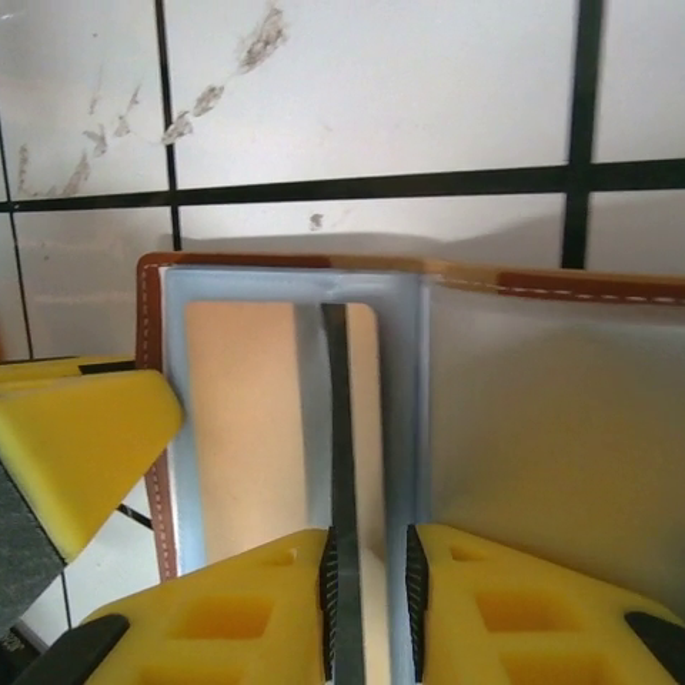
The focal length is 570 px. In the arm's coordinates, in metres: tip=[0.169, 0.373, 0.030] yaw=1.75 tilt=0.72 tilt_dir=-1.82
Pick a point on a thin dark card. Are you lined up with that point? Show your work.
Thin dark card: at (337, 428)
Spot straight below the gripper: (384, 548)
Offset right in the picture: about -0.011 m
Offset up in the picture: about 0.018 m
Picture right, in the arm's axes = (cos(yaw), sin(yaw)) = (cos(1.75), sin(1.75)) = (-0.178, 0.984)
Picture up, in the arm's axes = (-sin(yaw), cos(yaw)) = (-0.984, -0.178)
Move = offset right * picture right + offset up * picture up = -0.011 * (-0.178, 0.984) + 0.018 * (-0.984, -0.178) = (-0.016, -0.014) m
Goal = tip + move = (0.169, 0.373) + (-0.016, -0.014) = (0.153, 0.359) m
Length of the move = sqrt((-0.016)^2 + (-0.014)^2) = 0.021 m
Lined up (within 0.02 m)? 0.021 >= 0.02, so no
